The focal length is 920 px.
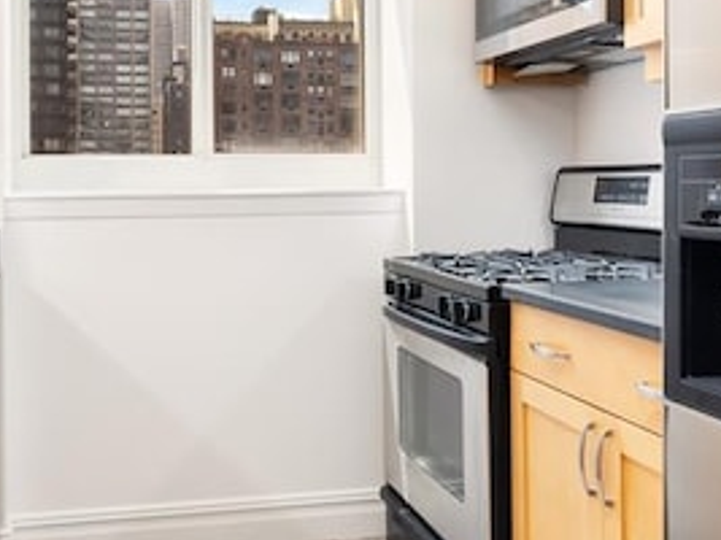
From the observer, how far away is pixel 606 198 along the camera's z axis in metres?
2.65

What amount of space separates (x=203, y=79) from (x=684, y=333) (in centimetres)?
196

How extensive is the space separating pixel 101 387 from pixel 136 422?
0.15 metres

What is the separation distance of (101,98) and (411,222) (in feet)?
3.50

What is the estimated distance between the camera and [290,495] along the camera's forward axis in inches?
114

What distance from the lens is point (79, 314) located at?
2656 mm

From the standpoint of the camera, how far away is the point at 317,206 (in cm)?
283

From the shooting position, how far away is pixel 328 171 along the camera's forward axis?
306 cm

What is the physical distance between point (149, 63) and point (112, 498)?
1361 mm

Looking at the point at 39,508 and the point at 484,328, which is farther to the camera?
the point at 39,508

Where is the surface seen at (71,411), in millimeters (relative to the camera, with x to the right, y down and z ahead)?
(-855, 415, 2675)

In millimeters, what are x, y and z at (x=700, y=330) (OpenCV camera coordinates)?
(491, 84, 1398)

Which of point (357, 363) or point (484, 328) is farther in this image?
point (357, 363)

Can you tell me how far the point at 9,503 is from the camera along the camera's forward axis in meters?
2.66

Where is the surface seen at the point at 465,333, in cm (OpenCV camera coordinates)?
(24, 14, 215)

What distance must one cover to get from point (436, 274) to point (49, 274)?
1136mm

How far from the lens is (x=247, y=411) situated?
9.28ft

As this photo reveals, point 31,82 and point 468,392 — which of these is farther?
point 31,82

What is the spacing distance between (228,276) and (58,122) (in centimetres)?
74

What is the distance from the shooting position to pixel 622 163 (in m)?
2.66

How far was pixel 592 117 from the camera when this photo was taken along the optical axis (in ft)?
9.19
